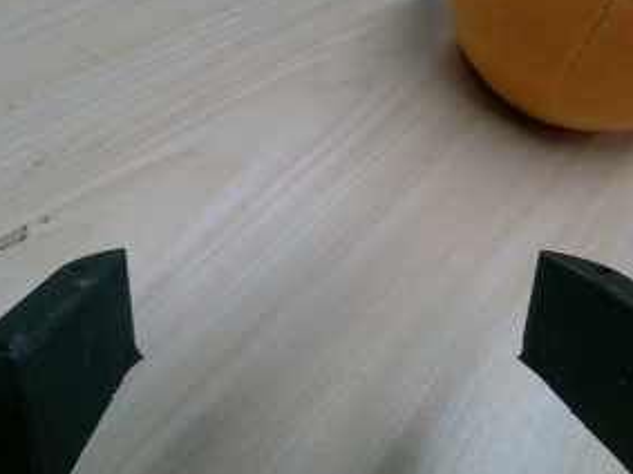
Operator: What's the depth to the spot at pixel x=282, y=215?
Robot: 16.3 centimeters
Operator: Check whether the distance from the camera to the spot at pixel x=437, y=269 exceeds 21 centimeters. Answer yes or no.
Robot: no
Operator: How far away from the viewer does the spot at pixel x=350, y=32 sit?
Robot: 23.9 centimeters
